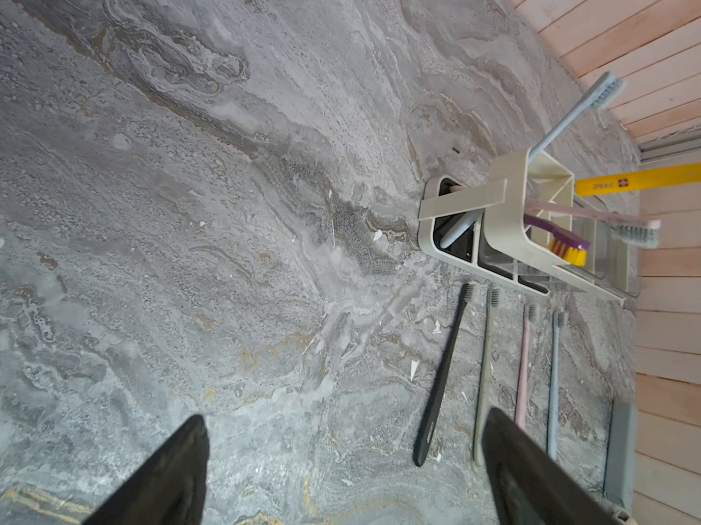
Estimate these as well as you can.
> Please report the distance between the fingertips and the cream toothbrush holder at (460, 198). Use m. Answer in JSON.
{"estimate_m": 0.251}
